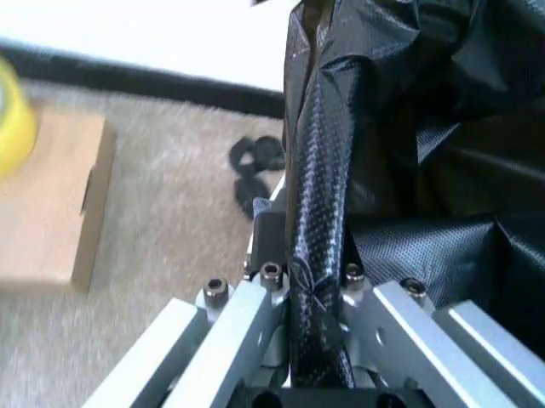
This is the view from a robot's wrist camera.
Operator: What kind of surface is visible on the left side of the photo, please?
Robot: A beige, carpet-like surface
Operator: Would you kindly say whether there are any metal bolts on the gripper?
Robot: Yes, there are metal bolts on the gripper.
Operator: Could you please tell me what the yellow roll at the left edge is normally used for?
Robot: Taping things together or sealing boxes
Operator: I'd like the distance from the camera to pixel (274, 306). (in cm) Format: JSON
Robot: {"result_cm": 9.2}
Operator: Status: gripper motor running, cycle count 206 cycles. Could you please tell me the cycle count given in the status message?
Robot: The cycle count is 206 cycles.
